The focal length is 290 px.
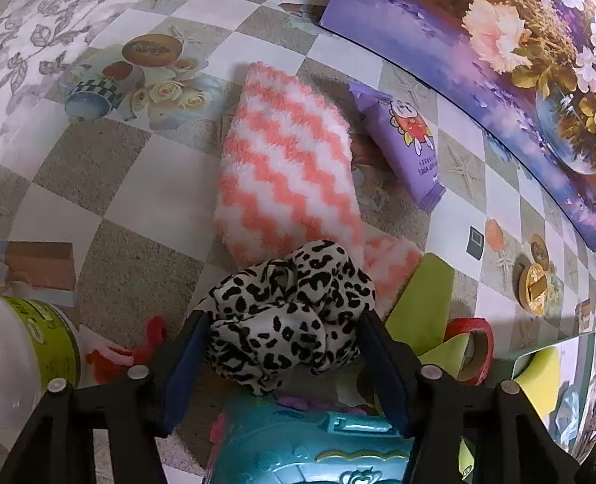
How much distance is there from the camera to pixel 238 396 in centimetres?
11.8

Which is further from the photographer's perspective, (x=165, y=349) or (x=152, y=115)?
(x=152, y=115)

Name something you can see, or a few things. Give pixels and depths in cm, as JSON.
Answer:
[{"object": "leopard-print scrunchie", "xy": [288, 309], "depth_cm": 10.2}, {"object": "fluffy coral-and-white zigzag cloth", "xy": [288, 163], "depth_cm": 13.0}]

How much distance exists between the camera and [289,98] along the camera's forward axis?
0.472 feet

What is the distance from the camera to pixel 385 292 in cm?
13.9

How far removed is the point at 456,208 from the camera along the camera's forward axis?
0.689 feet

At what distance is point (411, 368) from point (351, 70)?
23.1cm

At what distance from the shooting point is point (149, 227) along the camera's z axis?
143 millimetres

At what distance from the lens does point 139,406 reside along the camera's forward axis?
0.06 metres

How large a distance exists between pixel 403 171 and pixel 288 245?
0.09 meters

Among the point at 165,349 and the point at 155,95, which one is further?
the point at 155,95

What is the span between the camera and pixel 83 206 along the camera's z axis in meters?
0.13

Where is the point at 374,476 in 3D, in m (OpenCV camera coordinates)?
(0.025, 0.071, 0.064)

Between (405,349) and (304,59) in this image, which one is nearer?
(405,349)

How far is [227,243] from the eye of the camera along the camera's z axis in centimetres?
13.1

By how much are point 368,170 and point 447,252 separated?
0.09 metres

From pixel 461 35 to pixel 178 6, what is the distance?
26.6 cm

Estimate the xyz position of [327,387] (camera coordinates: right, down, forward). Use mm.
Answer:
(18, 84, 152)
